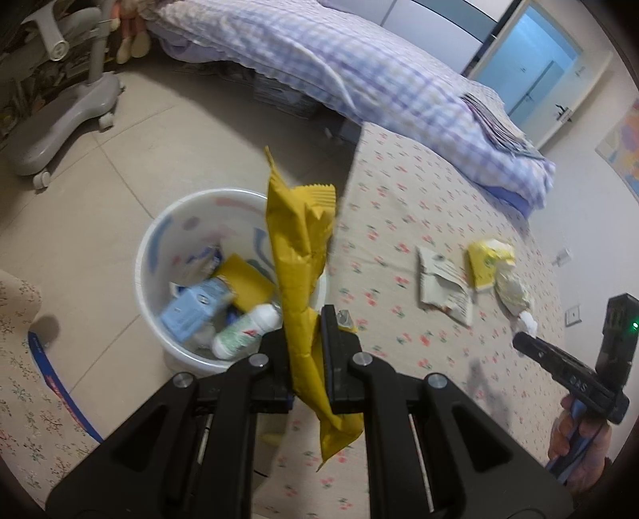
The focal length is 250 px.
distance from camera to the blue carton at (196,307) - 20.5cm.
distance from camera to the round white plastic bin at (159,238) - 21.3cm.
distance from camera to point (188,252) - 28.9cm.
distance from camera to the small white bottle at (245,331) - 29.2cm.
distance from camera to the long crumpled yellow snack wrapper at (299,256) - 8.1cm.
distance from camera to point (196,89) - 79.3cm.
